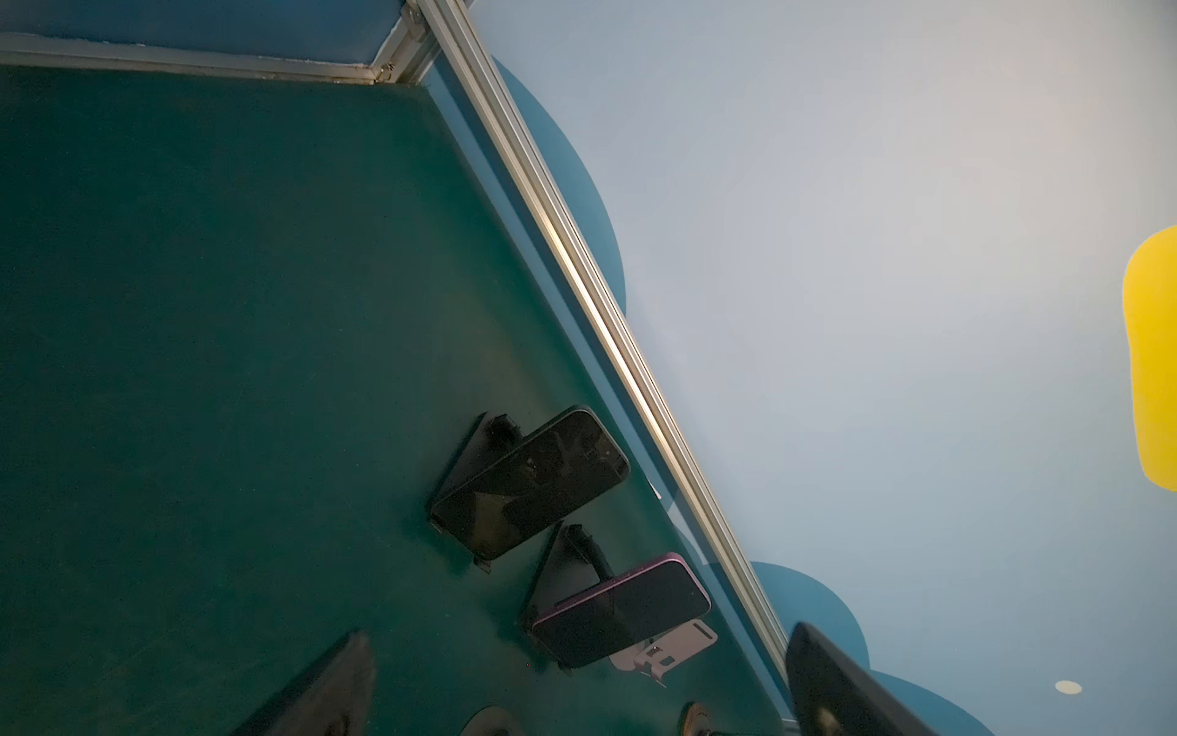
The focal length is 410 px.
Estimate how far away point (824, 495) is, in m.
0.535
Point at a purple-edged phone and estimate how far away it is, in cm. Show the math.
Pixel: (656, 596)
Edges: (544, 645), (696, 579)
Apparent size = √((696 - 544)² + (645 - 579)²) = 166 px
Real size ≈ 14.5 cm
Distance = focal length · real size / apparent size = 410 · 14.5 / 166 = 35.8 cm
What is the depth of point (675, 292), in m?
0.487
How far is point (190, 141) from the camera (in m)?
0.270
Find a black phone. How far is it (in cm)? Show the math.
Pixel: (566, 463)
Edges: (455, 537), (609, 435)
Apparent size = √((609 - 455)² + (537 - 435)²) = 185 px
Real size ≈ 14.4 cm
Distance = focal length · real size / apparent size = 410 · 14.4 / 185 = 31.9 cm
